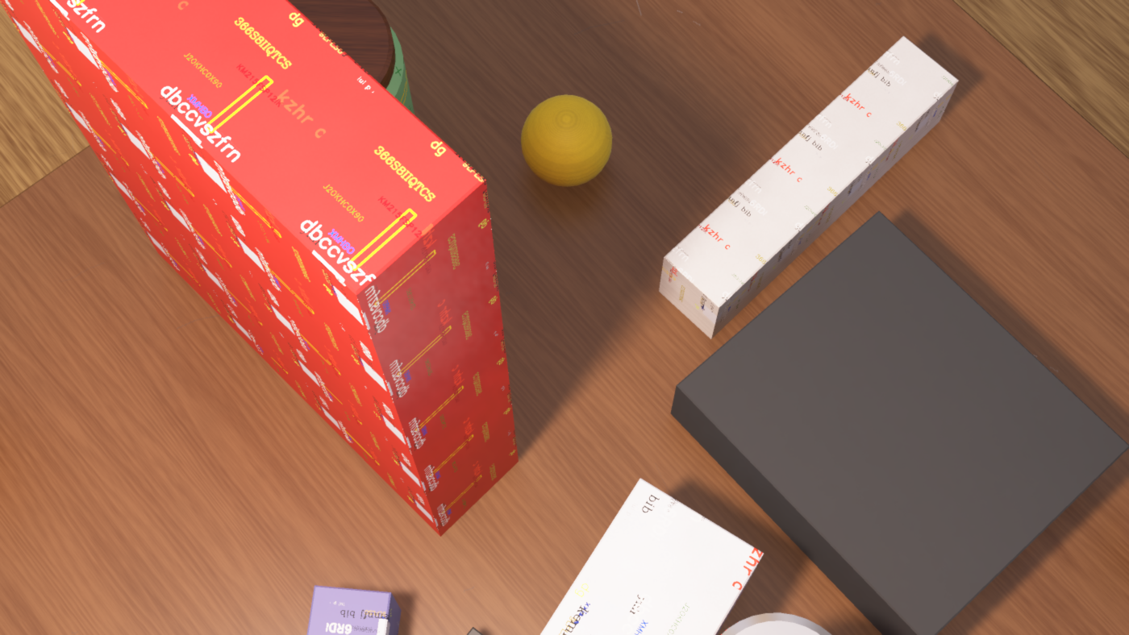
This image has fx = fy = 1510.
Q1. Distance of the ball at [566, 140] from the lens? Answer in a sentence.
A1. Along the camera's viewing axis, the ball at [566, 140] is 78.1 cm out.

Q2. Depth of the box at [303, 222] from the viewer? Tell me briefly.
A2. The depth of the box at [303, 222] is 46.3 cm.

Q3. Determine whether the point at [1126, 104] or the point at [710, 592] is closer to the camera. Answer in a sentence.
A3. Between the point at [1126, 104] and the point at [710, 592], the one more in the foreground is the point at [710, 592].

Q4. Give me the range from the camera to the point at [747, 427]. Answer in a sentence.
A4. The estimated depth of the point at [747, 427] from the camera is 72.4 cm.

